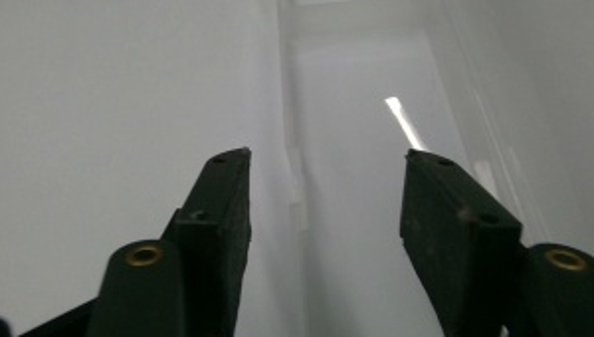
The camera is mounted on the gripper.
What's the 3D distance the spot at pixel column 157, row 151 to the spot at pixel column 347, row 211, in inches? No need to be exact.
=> 3
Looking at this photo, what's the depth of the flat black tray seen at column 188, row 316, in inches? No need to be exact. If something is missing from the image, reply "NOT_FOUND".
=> NOT_FOUND
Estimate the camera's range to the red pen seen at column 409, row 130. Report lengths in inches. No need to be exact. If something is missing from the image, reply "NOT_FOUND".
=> NOT_FOUND
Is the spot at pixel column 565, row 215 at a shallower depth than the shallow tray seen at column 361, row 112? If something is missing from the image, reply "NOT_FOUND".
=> yep
